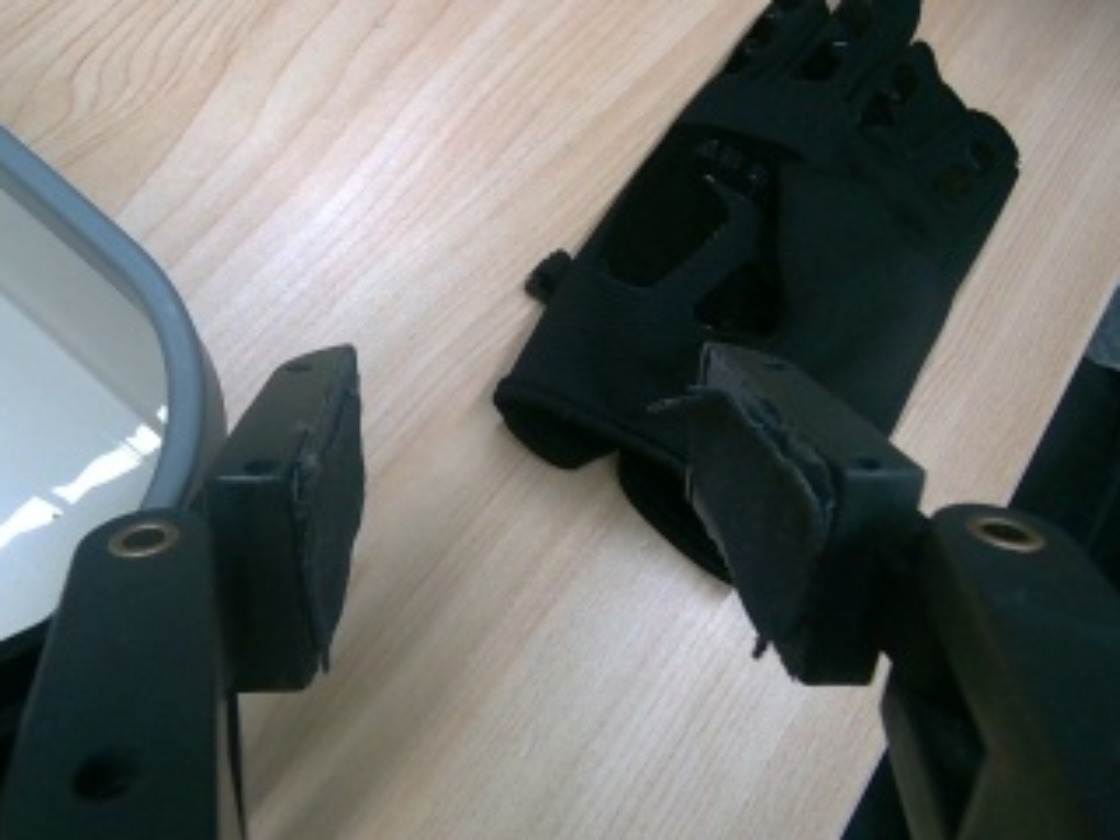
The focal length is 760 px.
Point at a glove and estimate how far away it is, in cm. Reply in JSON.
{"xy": [785, 239], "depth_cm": 20.8}
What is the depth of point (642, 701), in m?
0.179
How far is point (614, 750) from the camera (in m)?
0.174
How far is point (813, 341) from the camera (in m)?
0.195
